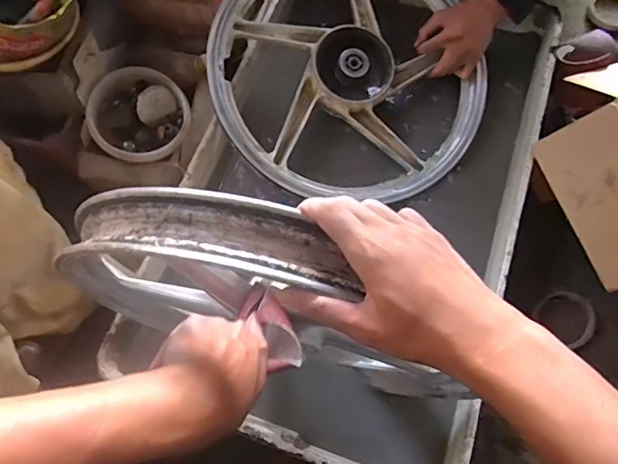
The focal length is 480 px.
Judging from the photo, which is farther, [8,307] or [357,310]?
[8,307]

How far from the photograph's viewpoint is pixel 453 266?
0.291 m

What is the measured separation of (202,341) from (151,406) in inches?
2.92

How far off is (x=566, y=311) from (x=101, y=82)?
0.782 metres

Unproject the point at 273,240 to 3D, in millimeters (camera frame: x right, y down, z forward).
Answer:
(-24, 6, 328)

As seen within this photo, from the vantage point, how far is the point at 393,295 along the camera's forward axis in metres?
0.278

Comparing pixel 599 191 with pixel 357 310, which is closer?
pixel 357 310

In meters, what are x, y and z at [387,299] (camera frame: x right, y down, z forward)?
(0.045, 0.039, 0.279)

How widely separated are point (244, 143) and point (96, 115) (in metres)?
0.241

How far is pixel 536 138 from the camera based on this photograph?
691 mm

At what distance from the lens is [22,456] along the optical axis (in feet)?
0.827

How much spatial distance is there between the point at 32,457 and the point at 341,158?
0.624m

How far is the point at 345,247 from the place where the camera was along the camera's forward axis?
29.5 cm

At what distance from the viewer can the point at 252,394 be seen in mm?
353

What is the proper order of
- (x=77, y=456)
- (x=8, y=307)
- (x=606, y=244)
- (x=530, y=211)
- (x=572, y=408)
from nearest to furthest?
(x=572, y=408)
(x=77, y=456)
(x=606, y=244)
(x=8, y=307)
(x=530, y=211)

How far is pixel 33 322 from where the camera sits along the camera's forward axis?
71.2cm

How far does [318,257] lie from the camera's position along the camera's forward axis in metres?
0.328

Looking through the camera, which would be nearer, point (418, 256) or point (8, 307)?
point (418, 256)

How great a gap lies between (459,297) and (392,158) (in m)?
0.531

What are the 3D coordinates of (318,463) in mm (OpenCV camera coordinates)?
(12, 272, 575)

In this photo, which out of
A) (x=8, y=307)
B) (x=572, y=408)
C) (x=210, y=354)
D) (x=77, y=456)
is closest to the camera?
(x=572, y=408)

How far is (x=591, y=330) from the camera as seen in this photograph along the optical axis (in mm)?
693

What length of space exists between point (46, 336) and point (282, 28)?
23.57 inches
